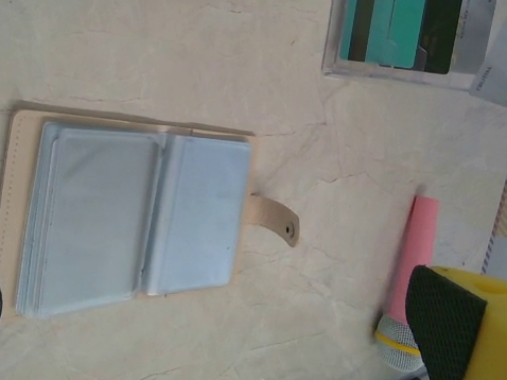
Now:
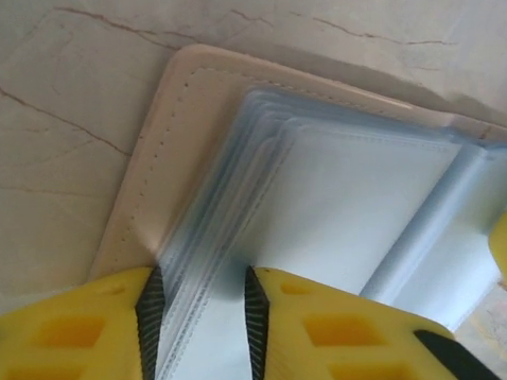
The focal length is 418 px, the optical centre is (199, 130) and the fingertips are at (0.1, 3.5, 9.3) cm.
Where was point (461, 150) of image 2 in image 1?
[168, 137]
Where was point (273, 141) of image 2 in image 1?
[56, 142]
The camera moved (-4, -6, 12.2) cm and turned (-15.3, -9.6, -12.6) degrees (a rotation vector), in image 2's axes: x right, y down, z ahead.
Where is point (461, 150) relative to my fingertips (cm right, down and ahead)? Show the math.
In image 1: (168, 137)
Lens distortion: small
Corrected for the turn = (168, 137) rotated by (15.3, 9.6, 12.6) degrees = (250, 24)
Parallax in x = 250 - 461 = -211 px
Pixels from centre = 250 - 199 = 51 px
Depth = (focal length * move right - pixels from centre * move ahead) / parallax = (418 * (-4) - 51 * 12.2) / (-211) = (-1672 - 622.2) / (-211) = -2294.2 / (-211) = 10.9 cm
Right of the camera = (x - centre x) * depth / focal length = (461 - 199) * 10.9 / 418 = 6.8 cm
Down from the camera = (y - centre y) * depth / focal length = (150 - 130) * 10.9 / 418 = 0.5 cm
From the fingertips = (right, down, depth) - fingertips = (6.8, 0.5, 10.9) - (0.1, 3.5, 9.3) = (6.7, -3.0, 1.6) cm
Between the fingers? no
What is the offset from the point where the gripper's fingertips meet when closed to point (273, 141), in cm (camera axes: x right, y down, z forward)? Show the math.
In image 1: (56, 142)
Lens distortion: small
Corrected for the turn = (56, 142) rotated by (15.3, 9.6, 12.6) degrees = (140, 7)
Parallax in y = 7 - 141 = -134 px
Pixels from centre = 7 - 130 = -123 px
Depth = (focal length * move down - pixels from centre * move ahead) / parallax = (418 * (-6) - (-123) * 12.2) / (-134) = (-2508 - (-1500.6)) / (-134) = -1007.4 / (-134) = 7.5 cm
Right of the camera = (x - centre x) * depth / focal length = (273 - 199) * 7.5 / 418 = 1.3 cm
Down from the camera = (y - centre y) * depth / focal length = (141 - 130) * 7.5 / 418 = 0.2 cm
From the fingertips = (right, down, depth) - fingertips = (1.3, 0.2, 7.5) - (0.1, 3.5, 9.3) = (1.2, -3.3, -1.8) cm
Between the fingers? no
